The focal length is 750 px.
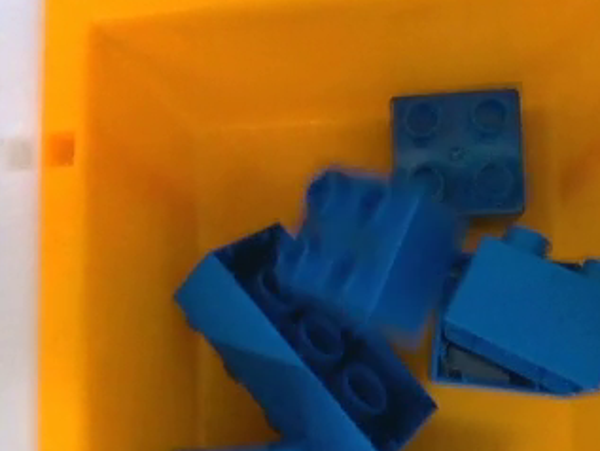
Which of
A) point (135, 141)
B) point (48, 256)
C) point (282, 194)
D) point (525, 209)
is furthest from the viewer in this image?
point (282, 194)

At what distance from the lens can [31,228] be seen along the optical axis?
13.9cm

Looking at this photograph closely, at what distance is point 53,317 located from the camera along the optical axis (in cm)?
13.5

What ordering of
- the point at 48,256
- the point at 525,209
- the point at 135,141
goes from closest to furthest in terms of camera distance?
the point at 48,256, the point at 135,141, the point at 525,209

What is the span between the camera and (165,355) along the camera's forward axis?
0.174 metres

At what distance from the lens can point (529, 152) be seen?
0.195 metres

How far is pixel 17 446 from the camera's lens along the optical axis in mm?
133

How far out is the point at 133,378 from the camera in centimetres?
15.3

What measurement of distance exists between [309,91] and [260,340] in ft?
0.197

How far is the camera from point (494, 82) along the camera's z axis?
17.9 centimetres

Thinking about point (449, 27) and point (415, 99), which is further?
point (415, 99)

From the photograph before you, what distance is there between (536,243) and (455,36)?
4.5 cm

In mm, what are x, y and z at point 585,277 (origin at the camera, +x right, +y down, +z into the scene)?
(54, 10, 146)

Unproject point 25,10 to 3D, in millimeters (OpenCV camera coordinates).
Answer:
(-55, -43, 146)

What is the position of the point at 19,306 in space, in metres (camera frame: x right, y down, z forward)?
(-0.053, 0.015, 0.137)

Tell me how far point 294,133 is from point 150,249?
59 millimetres

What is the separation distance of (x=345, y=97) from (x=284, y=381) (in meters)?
0.070

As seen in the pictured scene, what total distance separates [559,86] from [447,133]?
0.027 m

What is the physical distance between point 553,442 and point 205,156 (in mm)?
118

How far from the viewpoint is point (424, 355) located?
0.644ft

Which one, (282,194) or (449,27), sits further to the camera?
(282,194)

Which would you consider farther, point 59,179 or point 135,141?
point 135,141

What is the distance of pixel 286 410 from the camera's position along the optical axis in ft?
0.554
